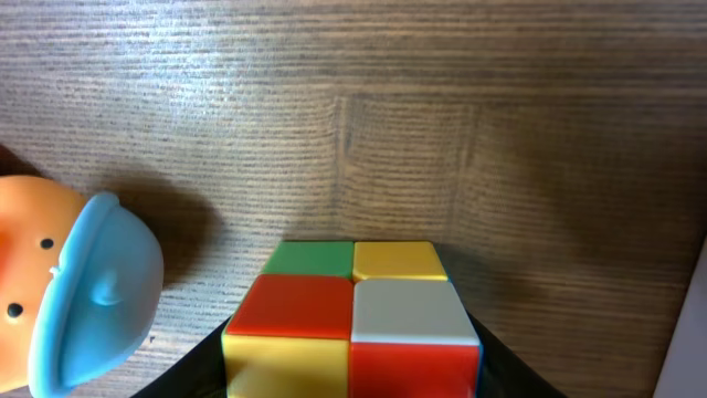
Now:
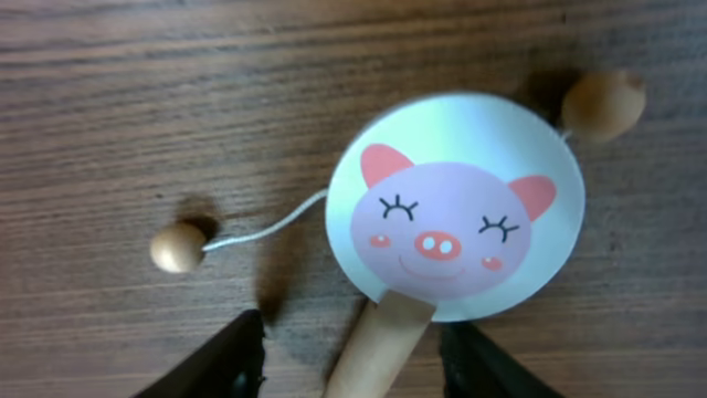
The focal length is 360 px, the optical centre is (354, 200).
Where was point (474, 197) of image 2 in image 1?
out of view
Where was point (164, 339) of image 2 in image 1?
out of view
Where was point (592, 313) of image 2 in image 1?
out of view
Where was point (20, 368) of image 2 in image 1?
out of view
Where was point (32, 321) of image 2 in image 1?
out of view
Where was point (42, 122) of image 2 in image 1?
out of view
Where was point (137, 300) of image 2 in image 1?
out of view
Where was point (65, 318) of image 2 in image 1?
out of view
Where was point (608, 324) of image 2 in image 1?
out of view
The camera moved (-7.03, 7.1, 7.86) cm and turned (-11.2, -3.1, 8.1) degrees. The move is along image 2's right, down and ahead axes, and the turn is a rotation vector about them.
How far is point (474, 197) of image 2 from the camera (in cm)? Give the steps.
In image 1: out of view, so can't triangulate
Depth by eye ≈ 7.3 cm
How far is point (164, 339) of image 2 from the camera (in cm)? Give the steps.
In image 1: out of view, so can't triangulate
Depth by eye ≈ 11.3 cm
